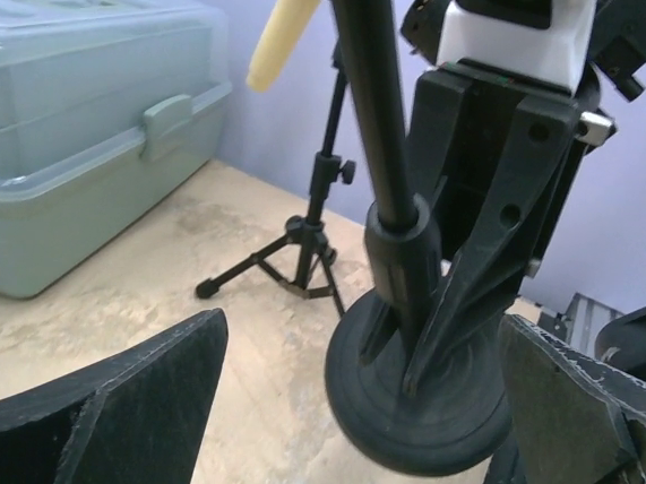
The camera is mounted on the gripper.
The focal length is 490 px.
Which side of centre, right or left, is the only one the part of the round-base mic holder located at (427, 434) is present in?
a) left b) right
b)
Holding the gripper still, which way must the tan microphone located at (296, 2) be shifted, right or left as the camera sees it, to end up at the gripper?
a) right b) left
a)
